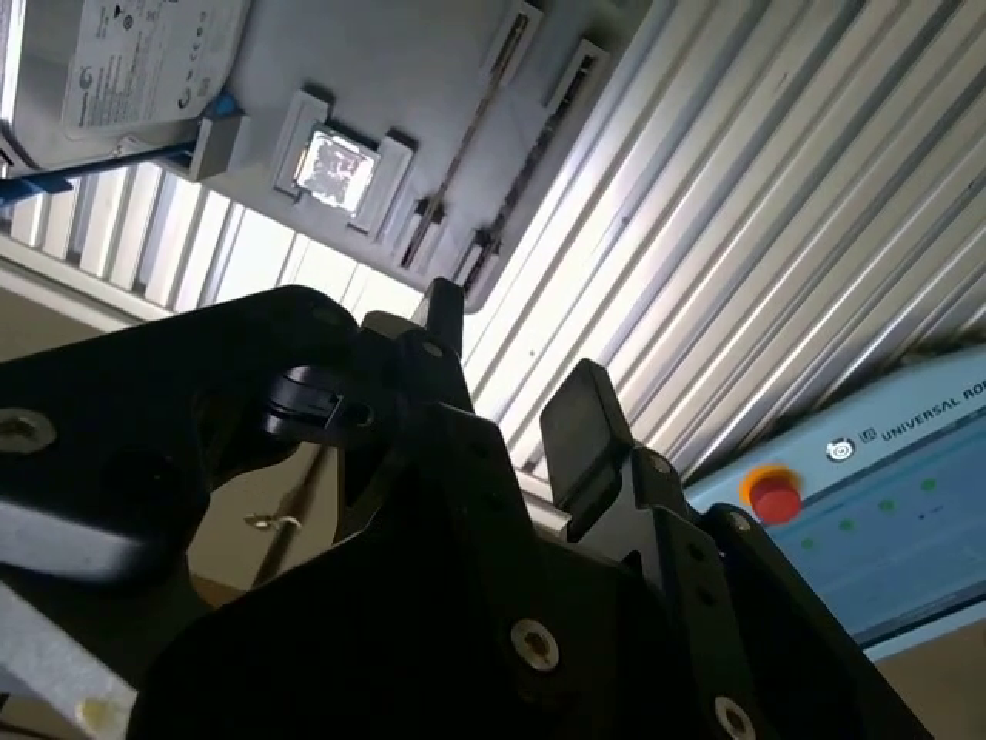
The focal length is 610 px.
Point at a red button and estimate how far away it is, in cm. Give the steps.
Location: (775, 500)
Endpoints: (764, 478), (786, 522)
Size in pixels = sqrt((786 - 764)^2 + (522 - 478)^2) = 49 px
Real size ≈ 3.1 cm
Distance from the camera = focal length * real size / size in pixels = 610 * 3.1 / 49 = 38.6 cm
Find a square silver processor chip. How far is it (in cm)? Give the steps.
Location: (336, 165)
Endpoints: (304, 154), (367, 186)
Size in pixels = sqrt((367 - 304)^2 + (186 - 154)^2) = 71 px
Real size ≈ 3.6 cm
Distance from the camera = focal length * real size / size in pixels = 610 * 3.6 / 71 = 30.9 cm
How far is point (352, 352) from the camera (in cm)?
10.8
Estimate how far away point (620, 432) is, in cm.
12.9
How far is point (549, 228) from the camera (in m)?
0.350
